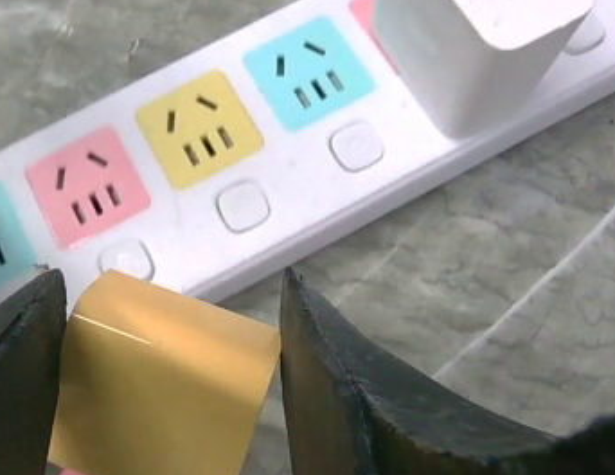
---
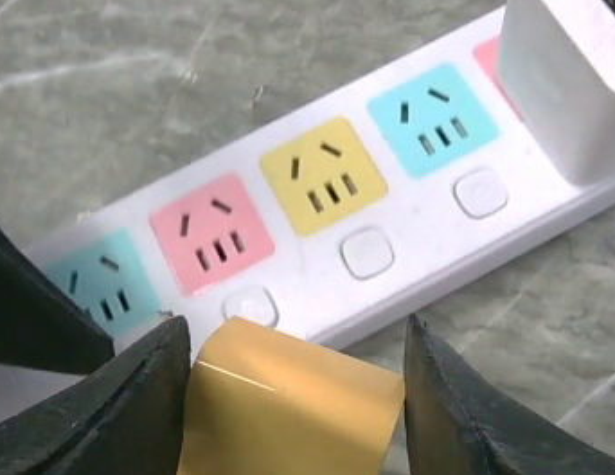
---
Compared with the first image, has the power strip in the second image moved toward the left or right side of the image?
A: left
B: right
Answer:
B
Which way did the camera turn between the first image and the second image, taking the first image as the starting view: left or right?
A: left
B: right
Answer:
A
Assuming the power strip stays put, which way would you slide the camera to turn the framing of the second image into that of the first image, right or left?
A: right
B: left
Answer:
A
